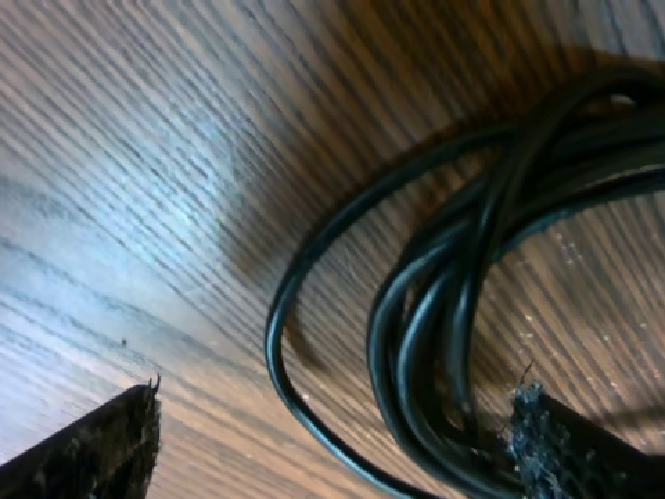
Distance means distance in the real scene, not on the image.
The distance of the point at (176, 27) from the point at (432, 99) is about 4.9 cm.
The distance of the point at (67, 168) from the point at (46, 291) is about 4.1 cm.
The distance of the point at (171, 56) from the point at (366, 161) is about 4.3 cm.
